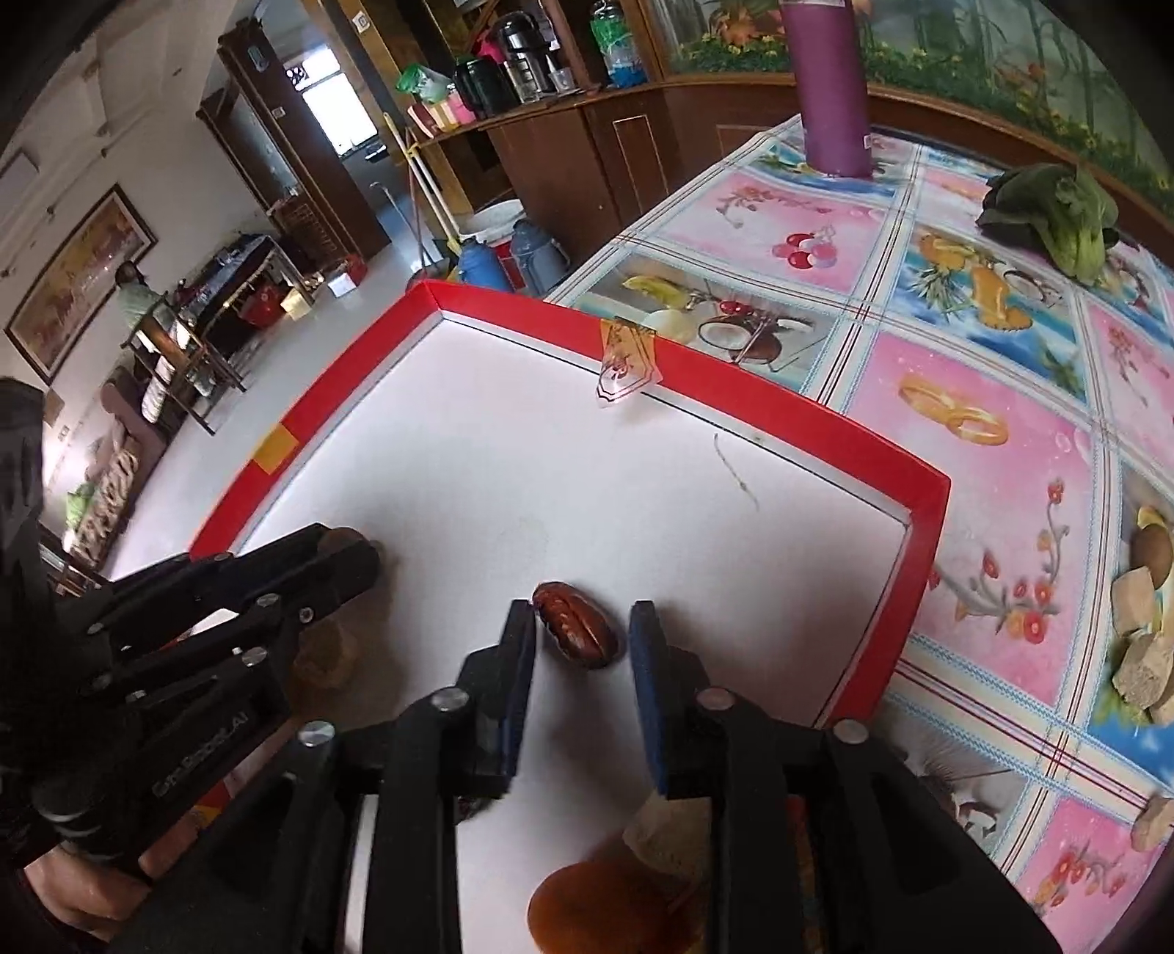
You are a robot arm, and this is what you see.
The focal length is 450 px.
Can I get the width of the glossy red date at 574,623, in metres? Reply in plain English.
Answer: A gripper closing on the glossy red date at 574,623 needs an opening of about 0.016 metres.
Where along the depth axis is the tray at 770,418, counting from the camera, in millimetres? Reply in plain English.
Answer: From where the picture was taken, the tray at 770,418 is about 138 millimetres away.
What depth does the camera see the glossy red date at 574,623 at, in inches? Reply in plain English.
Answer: From the viewpoint of this photo, the glossy red date at 574,623 is 4.8 inches away.
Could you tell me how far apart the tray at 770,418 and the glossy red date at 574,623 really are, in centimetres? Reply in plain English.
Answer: The glossy red date at 574,623 lies at a distance from the tray at 770,418 of about 9.0 centimetres.
